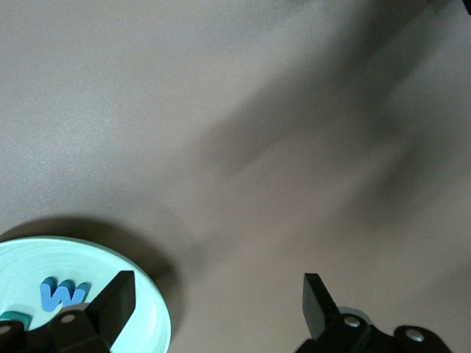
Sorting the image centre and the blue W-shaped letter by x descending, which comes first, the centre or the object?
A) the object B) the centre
B

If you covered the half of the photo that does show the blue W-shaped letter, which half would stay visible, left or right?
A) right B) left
A

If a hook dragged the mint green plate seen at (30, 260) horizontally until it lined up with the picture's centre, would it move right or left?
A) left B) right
B

